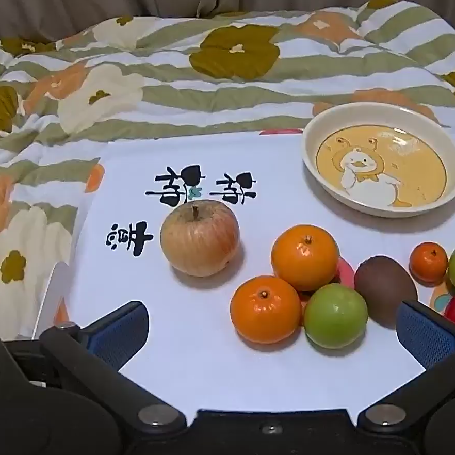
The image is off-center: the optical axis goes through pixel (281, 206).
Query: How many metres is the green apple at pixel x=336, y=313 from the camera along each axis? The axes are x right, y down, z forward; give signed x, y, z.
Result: (0.050, 0.076, 0.293)
